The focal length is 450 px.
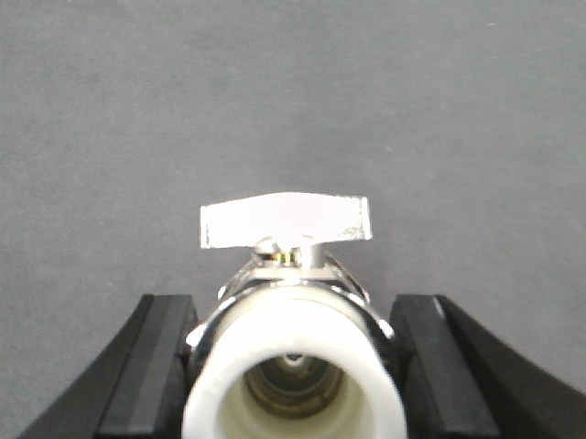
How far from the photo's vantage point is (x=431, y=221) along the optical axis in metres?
0.397

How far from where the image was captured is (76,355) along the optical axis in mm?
340

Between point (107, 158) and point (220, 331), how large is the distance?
1.245ft

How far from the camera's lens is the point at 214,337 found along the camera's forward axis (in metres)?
0.094

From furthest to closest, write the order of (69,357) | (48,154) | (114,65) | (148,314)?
(114,65) > (48,154) > (69,357) > (148,314)

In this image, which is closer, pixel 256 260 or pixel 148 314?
pixel 148 314

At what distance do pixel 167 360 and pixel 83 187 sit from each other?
36.7cm

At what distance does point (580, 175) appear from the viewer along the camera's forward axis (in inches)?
16.54

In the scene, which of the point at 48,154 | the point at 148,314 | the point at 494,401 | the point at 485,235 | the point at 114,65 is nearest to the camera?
the point at 494,401

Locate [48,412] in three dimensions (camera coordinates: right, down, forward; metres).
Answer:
(-0.039, 0.033, 0.072)

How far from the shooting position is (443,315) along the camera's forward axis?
101 mm

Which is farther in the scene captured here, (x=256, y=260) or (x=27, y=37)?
(x=27, y=37)

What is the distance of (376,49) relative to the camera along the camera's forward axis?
50.8 cm

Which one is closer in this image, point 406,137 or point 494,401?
point 494,401

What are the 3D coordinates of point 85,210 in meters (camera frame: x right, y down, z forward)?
(-0.182, 0.006, 0.401)

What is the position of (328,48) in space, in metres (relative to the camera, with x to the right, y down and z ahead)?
(0.040, -0.174, 0.508)

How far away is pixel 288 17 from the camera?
0.533m

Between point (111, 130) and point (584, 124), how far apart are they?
0.465m

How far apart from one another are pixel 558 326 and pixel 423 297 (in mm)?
311

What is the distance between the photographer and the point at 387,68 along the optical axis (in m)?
0.494

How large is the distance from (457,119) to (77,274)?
1.239 ft

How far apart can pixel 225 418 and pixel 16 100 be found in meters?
0.486

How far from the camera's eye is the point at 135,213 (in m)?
0.400
